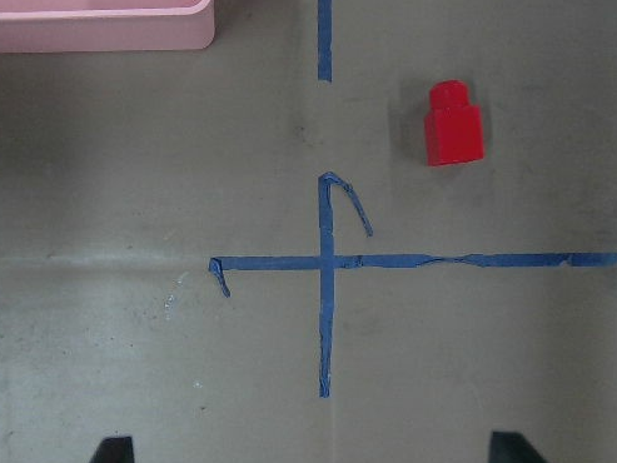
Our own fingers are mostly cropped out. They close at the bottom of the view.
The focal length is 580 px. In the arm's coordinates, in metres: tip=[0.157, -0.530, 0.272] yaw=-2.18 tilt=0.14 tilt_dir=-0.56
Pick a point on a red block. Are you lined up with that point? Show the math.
Red block: pixel (453, 124)
Spot straight below the gripper: (286, 326)
Gap right in the picture ≈ 0.119 m
Gap up in the picture ≈ 0.141 m
Picture right, in the arm's axes = (cos(yaw), sin(yaw)) = (cos(-2.18), sin(-2.18)) = (-0.572, -0.820)
Picture up, in the arm's axes = (-sin(yaw), cos(yaw)) = (0.820, -0.572)
Move = gap right × picture right + gap up × picture up = 0.119 × (-0.572, -0.820) + 0.141 × (0.820, -0.572) = (0.048, -0.178) m
Target = tip + move = (0.157, -0.530) + (0.048, -0.178) = (0.205, -0.708) m
Distance to move = √(0.048² + (-0.178)²) = 0.184 m
Lined up (within 0.02 m)? 0.184 ≥ 0.02, so no
